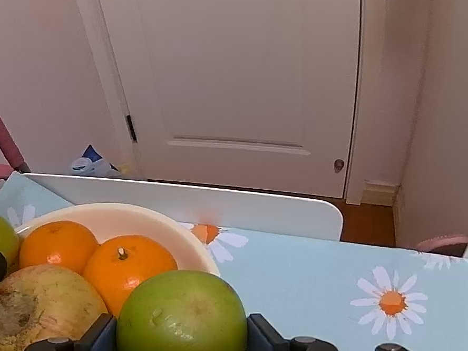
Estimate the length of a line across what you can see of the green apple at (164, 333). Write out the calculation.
Physical size ≈ 4.4 cm
Edge pixels: (116, 333), (246, 333)
Size in the image = 246 − 116 = 130 px
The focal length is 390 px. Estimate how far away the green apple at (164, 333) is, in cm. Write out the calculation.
Depth = focal length × physical size ÷ size in the image = 390 × 4.4 ÷ 130 = 13.2 cm
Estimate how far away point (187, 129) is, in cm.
131.1
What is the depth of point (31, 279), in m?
0.188
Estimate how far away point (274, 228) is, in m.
0.285
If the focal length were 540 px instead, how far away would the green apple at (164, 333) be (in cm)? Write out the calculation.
Depth = focal length × physical size ÷ size in the image = 540 × 4.4 ÷ 130 = 18.3 cm
